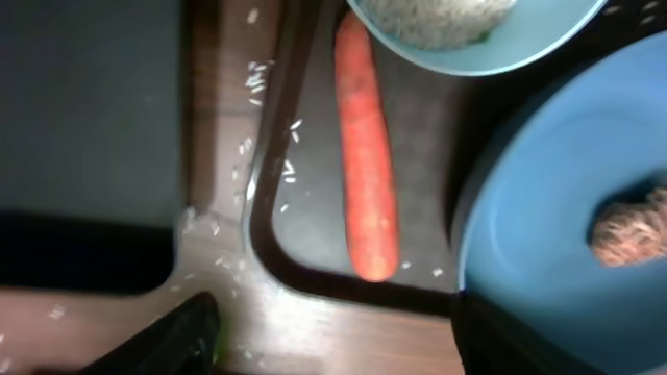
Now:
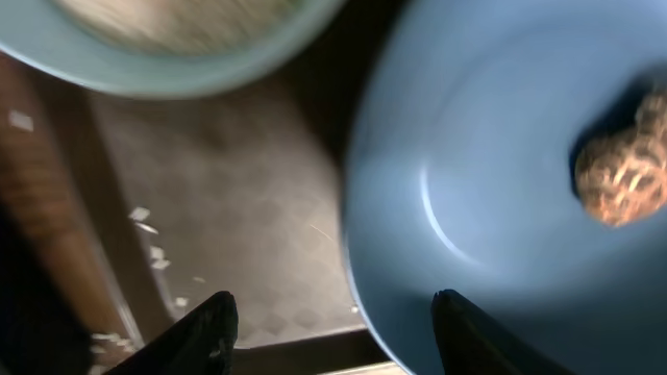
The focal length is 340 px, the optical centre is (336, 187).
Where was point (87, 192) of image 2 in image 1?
[269, 90]
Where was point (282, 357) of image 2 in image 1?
[335, 286]
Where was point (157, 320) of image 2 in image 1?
[262, 217]
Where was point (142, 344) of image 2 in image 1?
[233, 232]
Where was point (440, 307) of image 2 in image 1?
on the gripper
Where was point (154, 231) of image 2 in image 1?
[300, 143]
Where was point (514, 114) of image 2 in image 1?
[580, 160]
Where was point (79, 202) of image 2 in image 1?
[258, 96]
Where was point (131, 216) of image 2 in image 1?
[294, 123]
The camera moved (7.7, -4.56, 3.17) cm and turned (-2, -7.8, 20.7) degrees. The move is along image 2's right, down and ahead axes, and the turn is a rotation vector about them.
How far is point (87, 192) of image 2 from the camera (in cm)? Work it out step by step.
Same point in image 1: (269, 90)
Lens distortion: small
Without the rotation = (269, 90) rotated by (2, 7.8, -20.7) degrees = (283, 101)
Shift in x = 283 - 87 = 196 px
Pixels from centre = 283 - 336 = -53 px
Depth = (focal length × move right - pixels from centre × move ahead) / shift = (340 × 7.7 - (-53) × 3.17) / 196 = (2618 - (-168.01)) / 196 = 2786.01 / 196 = 14.2 cm
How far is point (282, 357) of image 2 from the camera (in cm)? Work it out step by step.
Same point in image 1: (335, 286)
Lens distortion: small
Without the rotation = (335, 286) rotated by (2, 7.8, -20.7) degrees = (414, 261)
Shift in x = 414 - 282 = 132 px
Pixels from centre = 414 - 336 = 78 px
Depth = (focal length × move right - pixels from centre × move ahead) / shift = (340 × 7.7 - 78 × 3.17) / 132 = (2618 - 247.26) / 132 = 2370.74 / 132 = 18.0 cm
